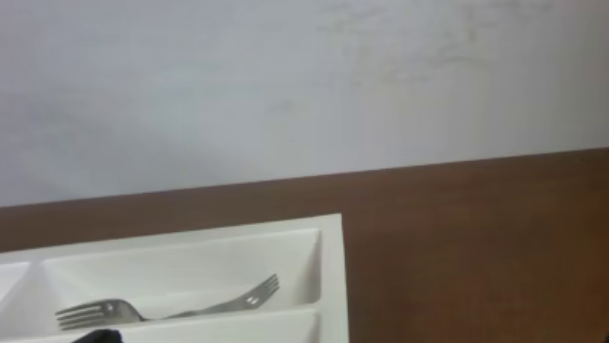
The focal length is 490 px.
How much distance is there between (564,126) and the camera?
585 millimetres

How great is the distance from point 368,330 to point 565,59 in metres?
0.406

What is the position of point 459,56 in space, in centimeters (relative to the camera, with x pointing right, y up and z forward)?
(18.3, 13.5, 56.3)

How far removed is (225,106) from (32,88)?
9.08 inches

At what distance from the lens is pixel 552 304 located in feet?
1.170

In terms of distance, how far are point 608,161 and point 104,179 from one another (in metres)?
0.636

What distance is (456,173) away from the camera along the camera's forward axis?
589 millimetres

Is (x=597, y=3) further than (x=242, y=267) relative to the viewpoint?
Yes

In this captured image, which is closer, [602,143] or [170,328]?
[170,328]

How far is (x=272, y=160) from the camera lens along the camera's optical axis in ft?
2.095

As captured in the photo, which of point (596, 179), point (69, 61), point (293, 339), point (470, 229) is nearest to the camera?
point (293, 339)

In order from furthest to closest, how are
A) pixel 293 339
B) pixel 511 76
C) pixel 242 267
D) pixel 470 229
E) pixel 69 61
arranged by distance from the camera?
pixel 69 61, pixel 511 76, pixel 470 229, pixel 242 267, pixel 293 339

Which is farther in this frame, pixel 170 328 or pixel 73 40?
pixel 73 40

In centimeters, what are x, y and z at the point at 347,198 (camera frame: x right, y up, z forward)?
(5.1, -3.1, 57.1)

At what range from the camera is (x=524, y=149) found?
0.602m

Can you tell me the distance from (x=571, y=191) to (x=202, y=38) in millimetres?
448

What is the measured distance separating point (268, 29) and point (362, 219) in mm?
242

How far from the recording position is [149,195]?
2.166ft

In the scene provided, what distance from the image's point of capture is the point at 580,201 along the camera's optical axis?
0.486m

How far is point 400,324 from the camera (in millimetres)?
366

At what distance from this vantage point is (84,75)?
2.013 feet

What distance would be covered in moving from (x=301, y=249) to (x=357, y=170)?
0.235m

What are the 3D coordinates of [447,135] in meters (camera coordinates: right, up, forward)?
(0.180, 0.045, 0.604)
